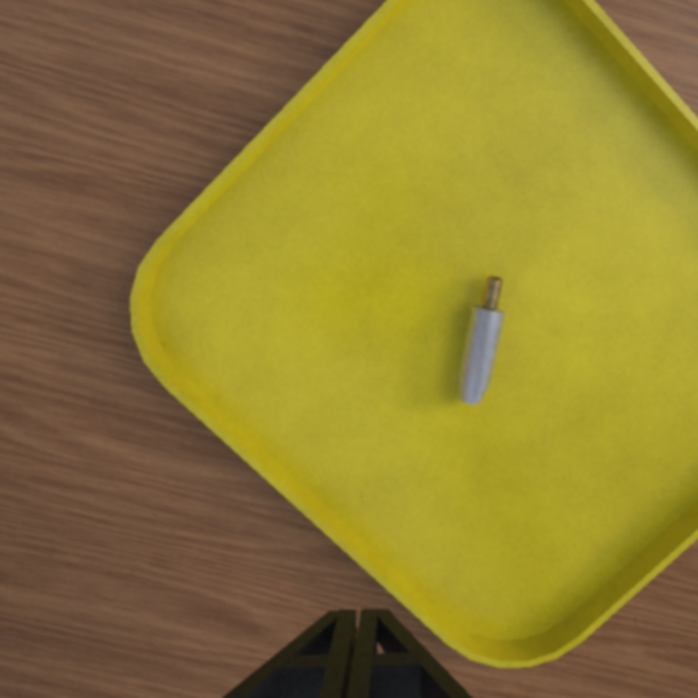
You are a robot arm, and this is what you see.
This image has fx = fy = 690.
Gripper needs to go left or right to reach the plug @ column 480, row 344?
Right.

From the tips of the fingers, how far forward along the approach axis is the tray @ column 600, row 297?
0.130m.

left/right + up/down from the gripper's centerline to the tray @ column 600, row 297
0.073m to the right, then 0.038m up.

lateral offset of the surface at column 439, row 498 from the gripper fingers?
0.019m to the right.

Do you need to move left to be aligned with the surface at column 575, row 220? Answer yes or no.
No.

to point at the surface at column 176, row 120 how must the gripper move in left right and up down
0.068m to the left, then 0.097m up.

